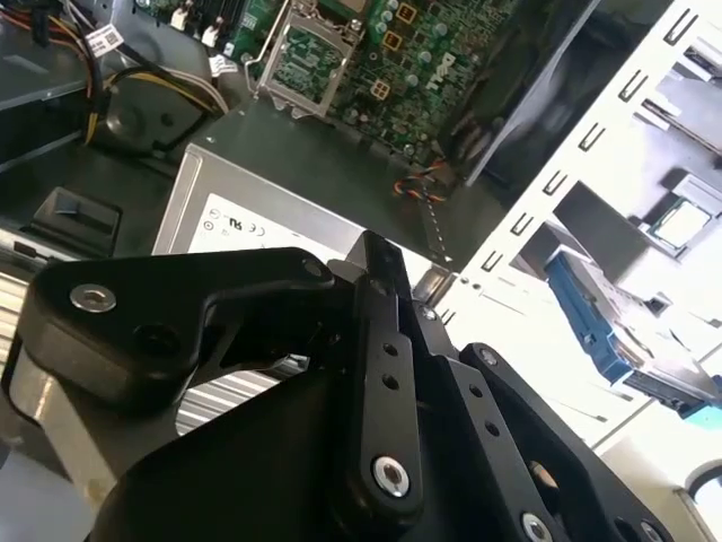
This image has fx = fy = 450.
- What is the depth value of pixel column 464, row 67?
A: 30.9 cm B: 17.4 cm
- A
- What is the depth value of pixel column 49, row 255?
A: 82.3 cm B: 42.4 cm C: 21.8 cm
- C
- What is the depth value of pixel column 715, row 353?
A: 46.1 cm B: 28.7 cm C: 74.3 cm D: 119.6 cm
- A
- What is the depth value of pixel column 341, row 455?
A: 6.5 cm B: 4.6 cm C: 3.2 cm
- A
